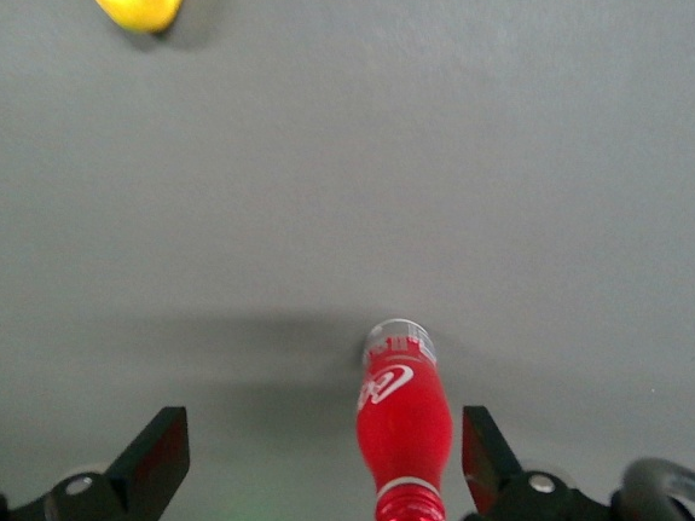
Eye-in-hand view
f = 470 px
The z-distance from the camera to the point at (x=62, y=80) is 324 mm.
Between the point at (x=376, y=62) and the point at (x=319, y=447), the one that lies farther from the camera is the point at (x=319, y=447).
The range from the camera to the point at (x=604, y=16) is 301 mm.
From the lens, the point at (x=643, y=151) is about 318 mm away.
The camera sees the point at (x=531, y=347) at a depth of 351 mm.
